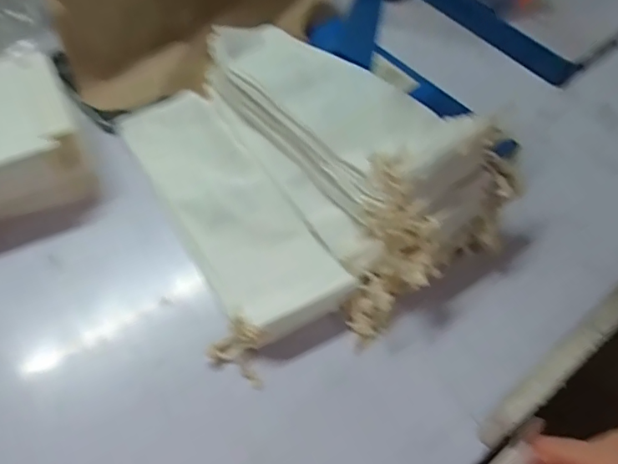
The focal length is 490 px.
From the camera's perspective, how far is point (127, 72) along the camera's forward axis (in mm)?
572

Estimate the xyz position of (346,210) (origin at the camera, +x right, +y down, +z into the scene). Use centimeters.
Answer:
(3.5, -2.0, 45.7)

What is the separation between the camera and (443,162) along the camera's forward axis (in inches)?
15.14

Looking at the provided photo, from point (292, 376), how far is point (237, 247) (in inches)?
4.96

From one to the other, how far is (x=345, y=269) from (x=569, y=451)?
0.713ft

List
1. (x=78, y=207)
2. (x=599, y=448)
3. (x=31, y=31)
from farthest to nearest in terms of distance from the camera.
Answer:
(x=31, y=31) > (x=78, y=207) > (x=599, y=448)

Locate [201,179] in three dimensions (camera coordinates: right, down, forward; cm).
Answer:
(-10.9, -5.3, 49.4)

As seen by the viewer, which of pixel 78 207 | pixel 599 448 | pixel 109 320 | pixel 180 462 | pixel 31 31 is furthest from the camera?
pixel 31 31

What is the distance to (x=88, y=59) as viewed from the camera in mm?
565

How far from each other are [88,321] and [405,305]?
27.8 cm

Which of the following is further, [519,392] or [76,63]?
[76,63]

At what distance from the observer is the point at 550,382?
0.411 meters

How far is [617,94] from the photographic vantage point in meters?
0.923

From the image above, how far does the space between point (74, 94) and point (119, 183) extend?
13.7cm

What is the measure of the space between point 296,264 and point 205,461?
0.173 metres

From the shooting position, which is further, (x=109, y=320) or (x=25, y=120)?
(x=25, y=120)

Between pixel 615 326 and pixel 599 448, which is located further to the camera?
pixel 615 326

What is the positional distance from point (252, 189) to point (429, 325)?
20.7 cm

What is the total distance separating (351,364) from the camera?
405 mm

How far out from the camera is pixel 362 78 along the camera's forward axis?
18.94 inches

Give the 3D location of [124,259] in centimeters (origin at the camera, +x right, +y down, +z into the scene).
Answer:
(-17.3, 2.6, 45.7)

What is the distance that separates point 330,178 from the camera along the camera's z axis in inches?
18.15

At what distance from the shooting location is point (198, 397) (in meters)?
0.393
